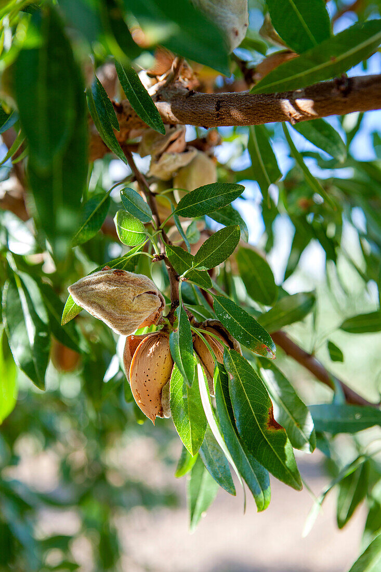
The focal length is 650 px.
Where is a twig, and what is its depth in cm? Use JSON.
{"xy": [163, 234], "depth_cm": 30.1}
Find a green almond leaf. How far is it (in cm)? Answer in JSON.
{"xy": [54, 130], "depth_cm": 19.0}
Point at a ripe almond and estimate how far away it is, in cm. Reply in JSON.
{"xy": [119, 298], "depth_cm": 25.8}
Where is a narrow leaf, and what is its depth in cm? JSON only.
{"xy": [238, 446], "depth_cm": 26.1}
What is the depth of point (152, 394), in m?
0.267
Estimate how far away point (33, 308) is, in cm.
35.8
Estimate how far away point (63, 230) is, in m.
0.195
